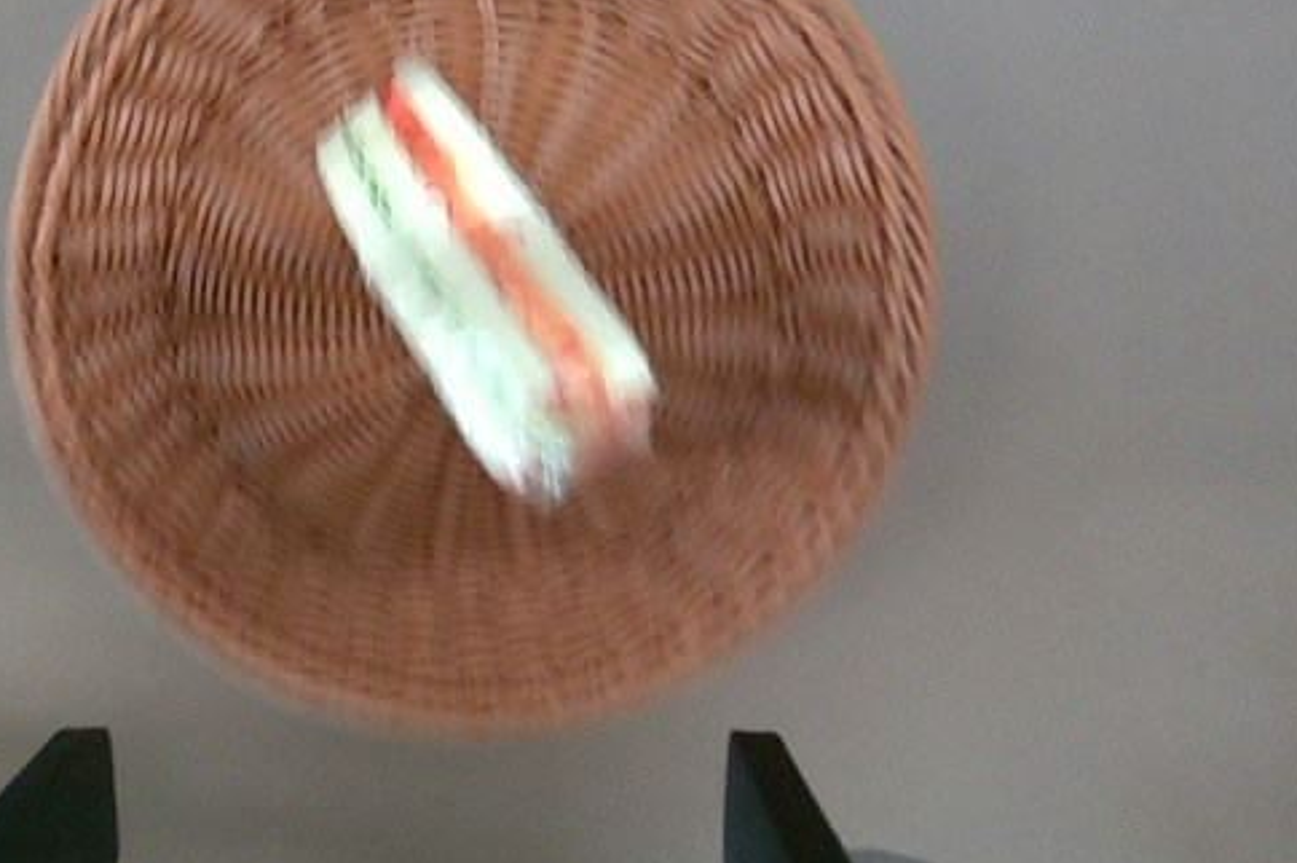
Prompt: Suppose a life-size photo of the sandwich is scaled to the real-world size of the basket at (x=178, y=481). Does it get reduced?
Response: No.

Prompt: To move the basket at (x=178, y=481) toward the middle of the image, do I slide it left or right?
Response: Right.

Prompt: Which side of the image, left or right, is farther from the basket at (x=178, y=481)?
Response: Right.

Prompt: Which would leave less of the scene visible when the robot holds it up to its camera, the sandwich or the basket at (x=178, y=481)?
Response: The basket.

